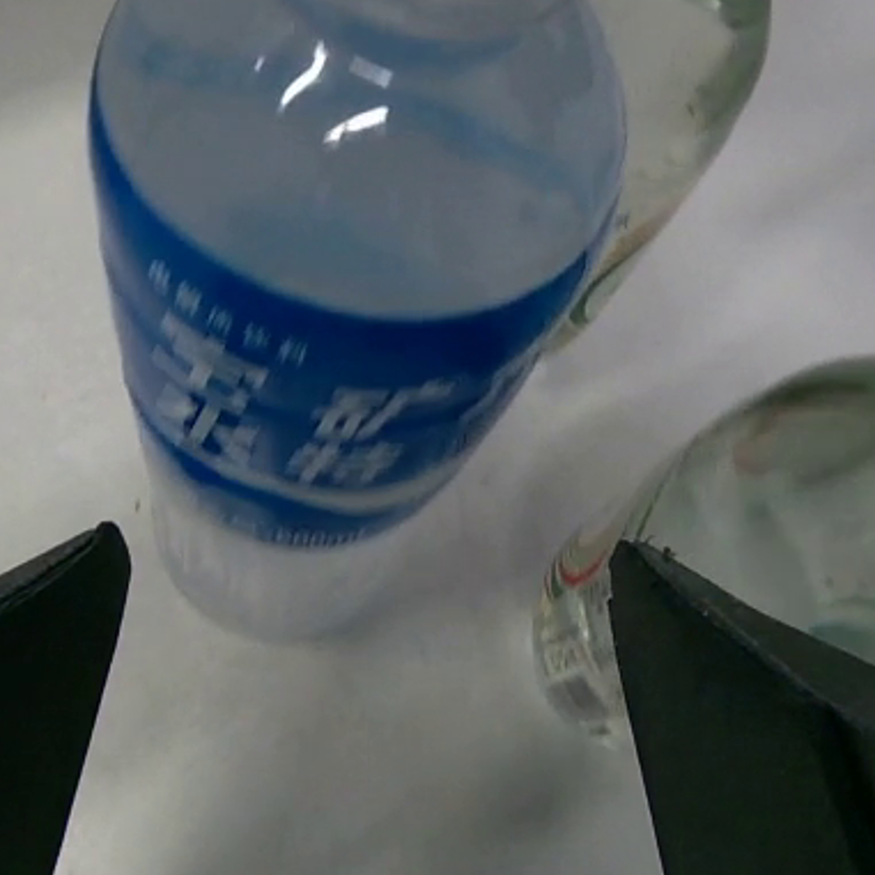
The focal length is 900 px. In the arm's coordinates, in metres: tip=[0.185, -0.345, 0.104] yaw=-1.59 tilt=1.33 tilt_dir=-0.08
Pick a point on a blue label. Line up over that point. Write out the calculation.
Blue label: pixel (308, 421)
Spot straight below the gripper: (365, 555)
Error right in the picture ≈ -0.016 m
Error up in the picture ≈ -0.002 m
Picture right, in the arm's axes = (cos(yaw), sin(yaw)) = (cos(-1.59), sin(-1.59)) = (-0.019, -1.000)
Picture up, in the arm's axes = (-sin(yaw), cos(yaw)) = (1.000, -0.019)
Move = error right * picture right + error up * picture up = -0.016 * (-0.019, -1.000) + (-0.002) * (1.000, -0.019) = (-0.002, 0.016) m
Goal = tip + move = (0.185, -0.345) + (-0.002, 0.016) = (0.183, -0.329) m
Length of the move = sqrt((-0.002)^2 + 0.016^2) = 0.016 m
Lined up to begin with (within 0.02 m)? 0.016 < 0.02, so yes
